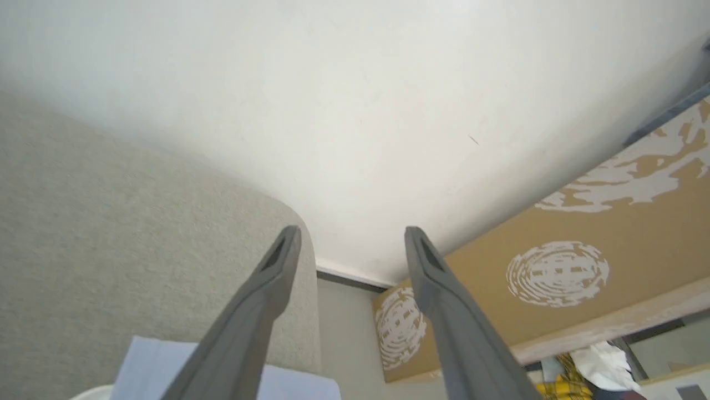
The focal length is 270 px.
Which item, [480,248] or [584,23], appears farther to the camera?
[480,248]

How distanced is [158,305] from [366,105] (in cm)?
38.4

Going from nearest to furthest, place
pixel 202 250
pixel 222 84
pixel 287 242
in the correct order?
pixel 287 242, pixel 202 250, pixel 222 84

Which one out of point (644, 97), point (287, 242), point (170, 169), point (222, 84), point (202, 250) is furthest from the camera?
point (644, 97)

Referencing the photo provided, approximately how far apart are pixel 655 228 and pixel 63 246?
757 mm

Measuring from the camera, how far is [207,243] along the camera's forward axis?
0.304m

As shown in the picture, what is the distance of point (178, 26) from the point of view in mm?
347

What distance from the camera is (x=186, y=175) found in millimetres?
354

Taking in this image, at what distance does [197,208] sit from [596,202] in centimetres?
67.3

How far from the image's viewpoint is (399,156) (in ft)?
1.782

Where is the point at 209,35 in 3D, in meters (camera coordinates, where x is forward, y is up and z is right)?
(0.359, 0.218, -0.192)

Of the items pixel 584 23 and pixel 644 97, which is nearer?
pixel 584 23

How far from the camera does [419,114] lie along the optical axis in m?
0.478

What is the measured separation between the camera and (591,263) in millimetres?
476

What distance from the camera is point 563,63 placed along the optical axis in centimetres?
43.3

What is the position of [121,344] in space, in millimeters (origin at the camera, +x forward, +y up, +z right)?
(205, -112, -179)

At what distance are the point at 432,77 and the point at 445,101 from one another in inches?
2.10

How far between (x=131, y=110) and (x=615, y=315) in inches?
33.30

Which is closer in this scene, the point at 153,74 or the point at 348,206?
the point at 153,74

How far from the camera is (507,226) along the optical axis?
635mm

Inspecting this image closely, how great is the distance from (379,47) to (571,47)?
0.306 meters

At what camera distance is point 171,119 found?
0.437m

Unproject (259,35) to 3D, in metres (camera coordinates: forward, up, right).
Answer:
(0.366, 0.220, -0.126)
